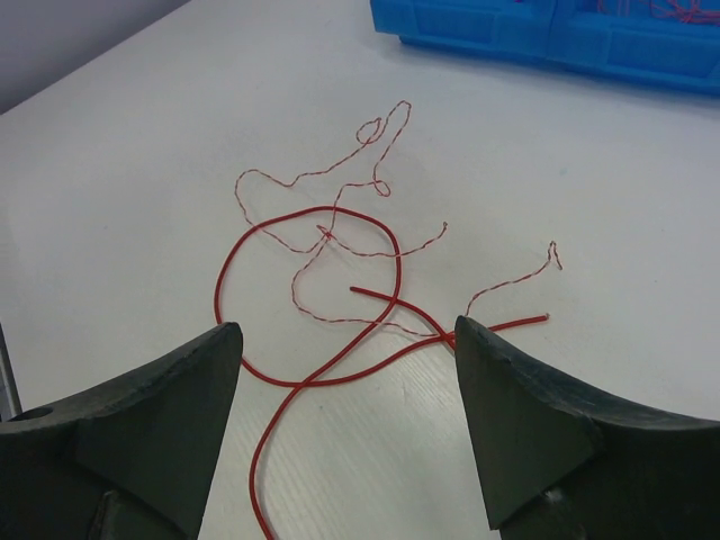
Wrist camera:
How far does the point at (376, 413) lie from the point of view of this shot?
around 26.5 centimeters
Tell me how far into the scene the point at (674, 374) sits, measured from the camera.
around 24.4 centimeters
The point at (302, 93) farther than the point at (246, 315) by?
around 10.0 centimeters
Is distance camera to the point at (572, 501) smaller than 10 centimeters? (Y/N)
Y
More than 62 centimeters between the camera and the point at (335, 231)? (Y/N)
N
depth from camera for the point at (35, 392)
around 31.8 centimeters
